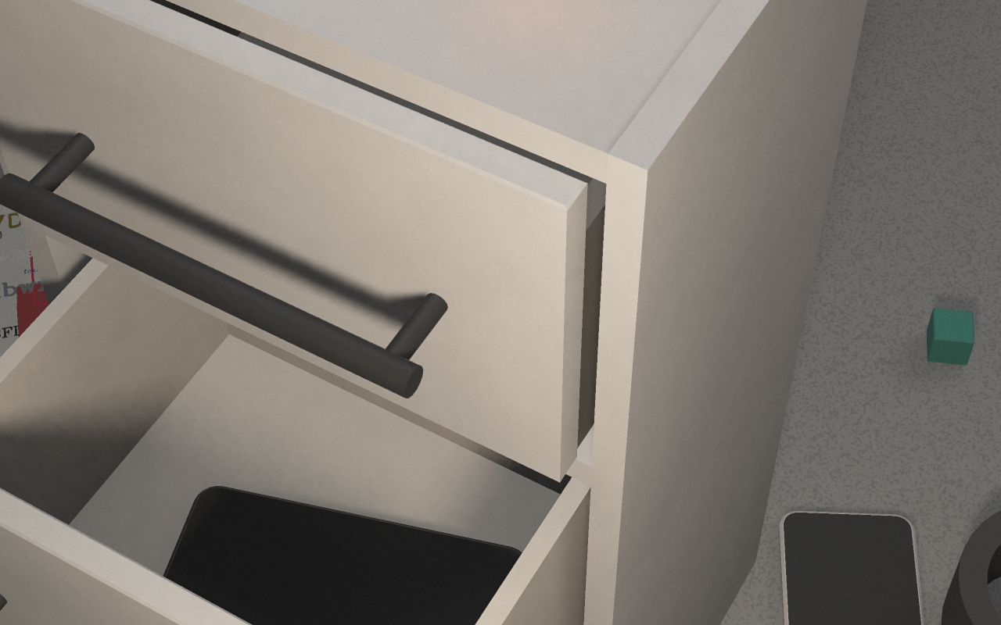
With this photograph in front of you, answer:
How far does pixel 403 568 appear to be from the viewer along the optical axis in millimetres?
754

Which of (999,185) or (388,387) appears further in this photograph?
(999,185)

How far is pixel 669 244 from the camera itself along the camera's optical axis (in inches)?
21.01

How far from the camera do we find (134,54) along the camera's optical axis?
0.553m

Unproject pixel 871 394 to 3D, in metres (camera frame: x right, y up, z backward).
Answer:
(0.212, -0.047, -1.025)

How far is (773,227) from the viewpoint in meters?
0.656

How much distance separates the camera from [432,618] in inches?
29.09

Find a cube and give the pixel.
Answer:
(950, 337)

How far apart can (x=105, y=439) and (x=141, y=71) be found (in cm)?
26.1

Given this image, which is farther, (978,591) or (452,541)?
(978,591)

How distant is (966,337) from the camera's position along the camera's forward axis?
1.020 meters

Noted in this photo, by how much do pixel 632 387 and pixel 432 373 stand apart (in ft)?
0.237

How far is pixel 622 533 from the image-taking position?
25.06 inches

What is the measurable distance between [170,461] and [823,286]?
1.461 feet

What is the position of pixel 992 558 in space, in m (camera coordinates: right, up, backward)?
(0.251, -0.125, -0.914)

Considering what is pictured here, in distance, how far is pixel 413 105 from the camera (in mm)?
714

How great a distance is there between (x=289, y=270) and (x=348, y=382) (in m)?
0.220

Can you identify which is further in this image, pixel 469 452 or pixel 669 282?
pixel 469 452
